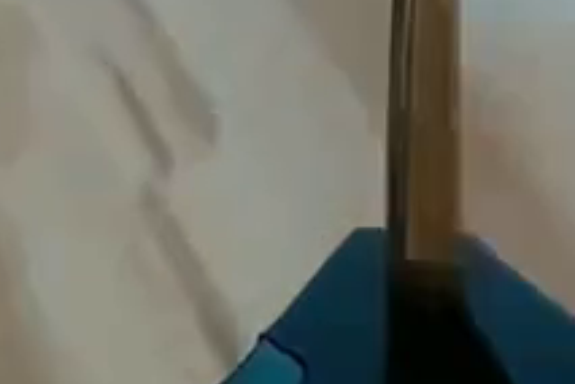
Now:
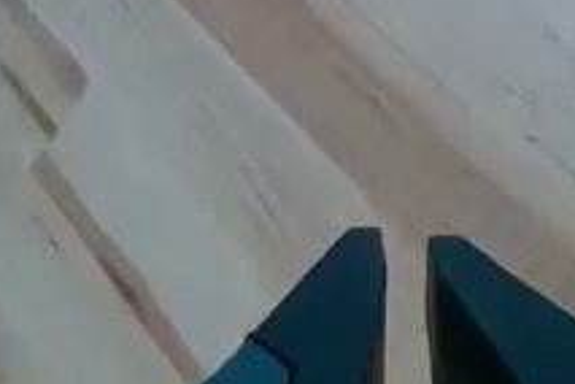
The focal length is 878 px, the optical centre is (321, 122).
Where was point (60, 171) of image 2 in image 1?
[167, 207]
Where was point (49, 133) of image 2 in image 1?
[164, 166]
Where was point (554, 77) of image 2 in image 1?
out of view
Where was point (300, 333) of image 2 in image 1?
on the gripper
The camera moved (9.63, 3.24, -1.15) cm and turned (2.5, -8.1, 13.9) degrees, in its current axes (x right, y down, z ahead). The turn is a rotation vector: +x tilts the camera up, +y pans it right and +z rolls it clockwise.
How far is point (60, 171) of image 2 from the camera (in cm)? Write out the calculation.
Same point in image 1: (167, 207)
Lens distortion: small
Corrected for the turn = (167, 207) rotated by (-2.5, 8.1, -13.9) degrees = (320, 264)
Parallax in x = 320 - 60 = 260 px
Pixels from centre = 320 - 321 = -1 px
Depth = (focal length · move right - pixels from centre · move ahead) / parallax = (878 · 9.63 - (-1) · (-1.15)) / 260 = (8455.14 - 1.15) / 260 = 8453.99 / 260 = 32.5 cm
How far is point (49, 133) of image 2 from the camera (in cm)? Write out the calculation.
Same point in image 1: (164, 166)
Lens distortion: small
Corrected for the turn = (164, 166) rotated by (-2.5, 8.1, -13.9) degrees = (308, 225)
Parallax in x = 308 - 49 = 259 px
Pixels from centre = 308 - 321 = -13 px
Depth = (focal length · move right - pixels from centre · move ahead) / parallax = (878 · 9.63 - (-13) · (-1.15)) / 259 = (8455.14 - 14.95) / 259 = 8440.19 / 259 = 32.6 cm
